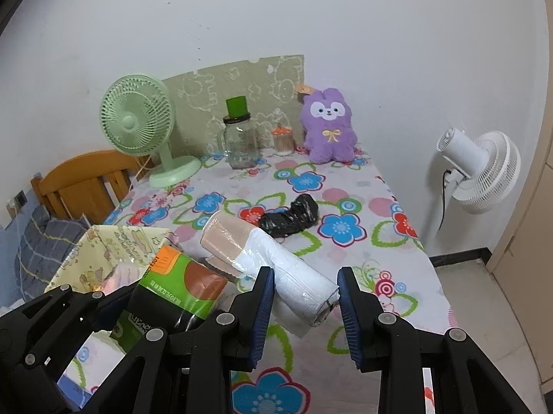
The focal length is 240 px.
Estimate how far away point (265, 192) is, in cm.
49.2
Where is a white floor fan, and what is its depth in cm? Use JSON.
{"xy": [483, 175], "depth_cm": 52.8}
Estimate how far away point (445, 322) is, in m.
0.232
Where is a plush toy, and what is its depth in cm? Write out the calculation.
Position in the image: (325, 113)
Endpoints: (305, 130), (350, 122)
Apparent span = sqrt((350 - 305)^2 + (130 - 122)^2) = 46 px
Actual span ≈ 11.6 cm
Distance from the camera = focal length * actual span / apparent span = 240 * 11.6 / 46 = 60.5 cm
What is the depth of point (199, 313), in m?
0.102
